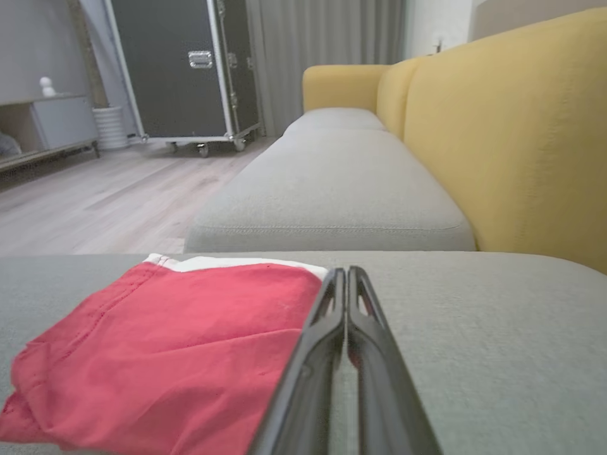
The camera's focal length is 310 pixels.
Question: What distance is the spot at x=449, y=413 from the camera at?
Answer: 0.178 metres

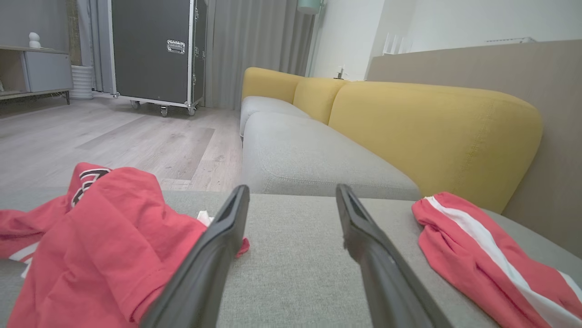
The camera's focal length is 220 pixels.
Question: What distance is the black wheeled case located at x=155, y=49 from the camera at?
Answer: 2.030 metres

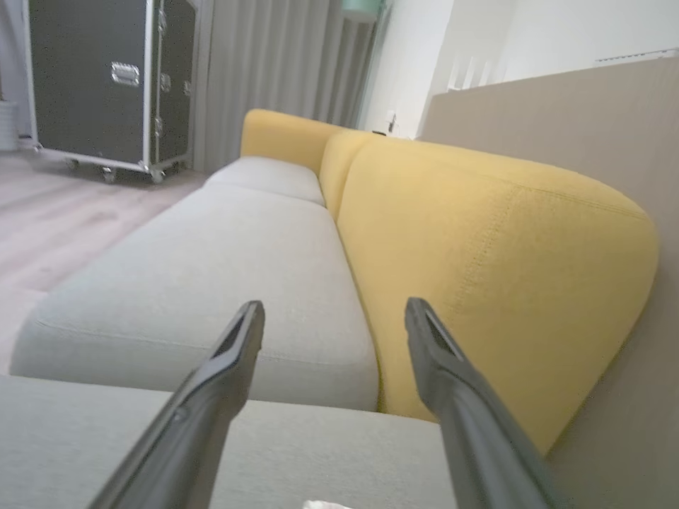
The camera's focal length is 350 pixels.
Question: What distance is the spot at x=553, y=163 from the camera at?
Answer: 0.774 metres

